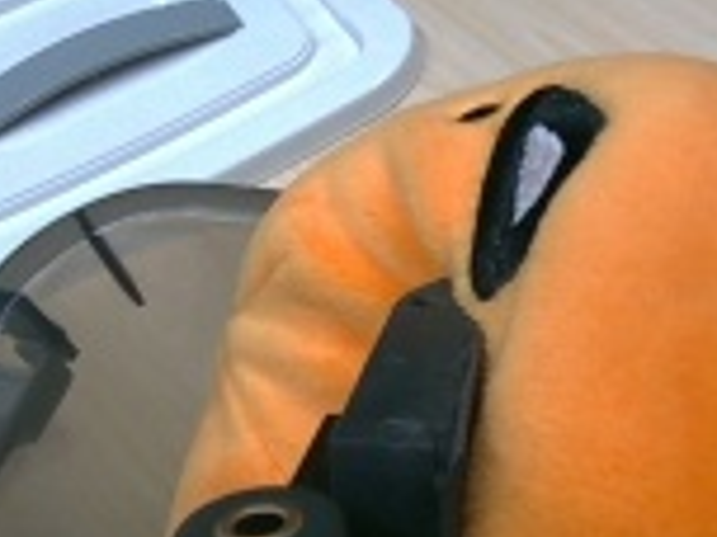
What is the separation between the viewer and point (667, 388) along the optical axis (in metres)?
0.08

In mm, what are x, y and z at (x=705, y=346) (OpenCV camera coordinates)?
(29, 7, 83)

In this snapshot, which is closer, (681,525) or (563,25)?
(681,525)

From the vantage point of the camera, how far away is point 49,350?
23.2 centimetres

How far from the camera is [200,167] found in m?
0.41

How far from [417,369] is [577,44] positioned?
1.177 feet

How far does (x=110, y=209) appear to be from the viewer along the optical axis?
0.23m

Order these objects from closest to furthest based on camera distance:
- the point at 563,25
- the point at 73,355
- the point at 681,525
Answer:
the point at 681,525 < the point at 73,355 < the point at 563,25

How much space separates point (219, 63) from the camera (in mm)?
445

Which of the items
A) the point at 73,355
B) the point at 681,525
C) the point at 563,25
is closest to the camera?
the point at 681,525

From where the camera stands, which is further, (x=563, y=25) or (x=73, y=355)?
(x=563, y=25)

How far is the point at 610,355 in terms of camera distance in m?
0.08

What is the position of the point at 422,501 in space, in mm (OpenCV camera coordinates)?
(5, 17, 76)

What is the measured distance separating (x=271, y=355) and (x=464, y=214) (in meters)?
0.03

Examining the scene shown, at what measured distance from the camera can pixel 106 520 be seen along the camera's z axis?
33.7 centimetres

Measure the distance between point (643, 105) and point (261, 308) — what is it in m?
0.05

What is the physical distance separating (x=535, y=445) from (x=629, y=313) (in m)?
0.01

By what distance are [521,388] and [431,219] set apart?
0.130ft

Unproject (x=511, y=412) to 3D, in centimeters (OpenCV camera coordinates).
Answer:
(1.3, 1.2, 8.3)

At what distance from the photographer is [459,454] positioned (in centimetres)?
7.8

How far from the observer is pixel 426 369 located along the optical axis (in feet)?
0.28

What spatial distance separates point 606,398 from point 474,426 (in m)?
0.01
